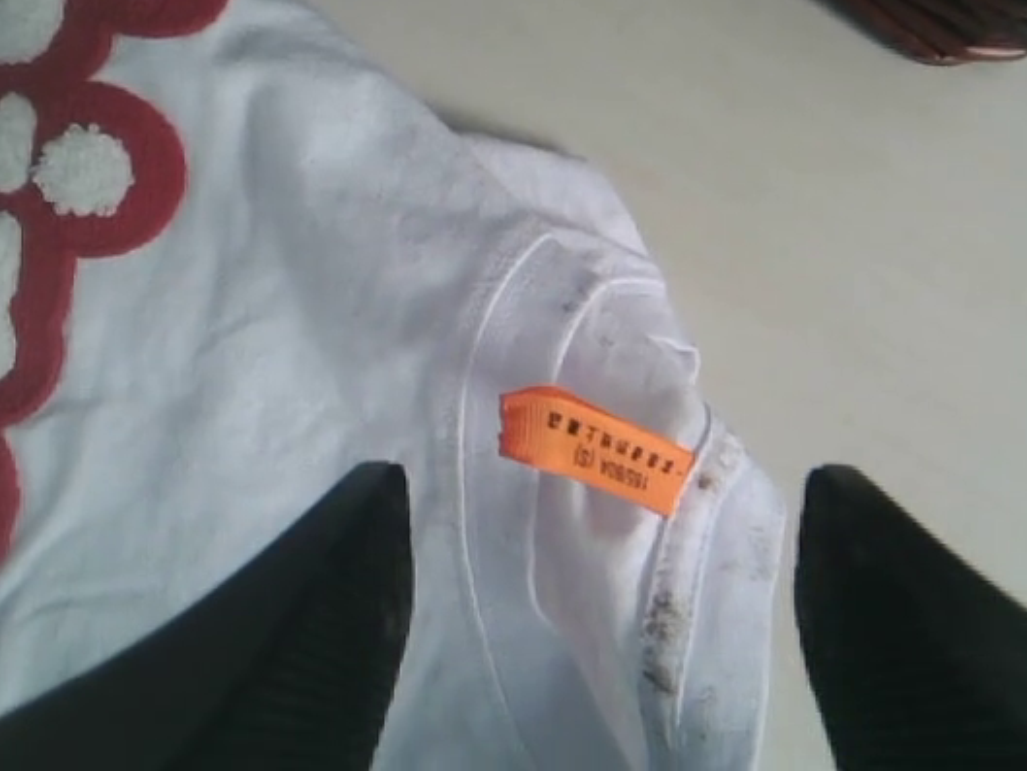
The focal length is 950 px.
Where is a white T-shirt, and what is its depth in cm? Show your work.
Pixel: (362, 274)
Edge pixels: (65, 332), (712, 415)
Size in the image = √((712 - 65)² + (415 - 332)²) = 652 px
Actual size ≈ 16.2 cm
Distance = focal length × actual size / size in the image = 950 × 16.2 / 652 = 23.6 cm
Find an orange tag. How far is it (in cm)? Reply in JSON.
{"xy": [556, 432], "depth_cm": 20.5}
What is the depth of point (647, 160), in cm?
25.0
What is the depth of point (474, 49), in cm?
24.9
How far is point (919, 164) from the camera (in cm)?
25.7
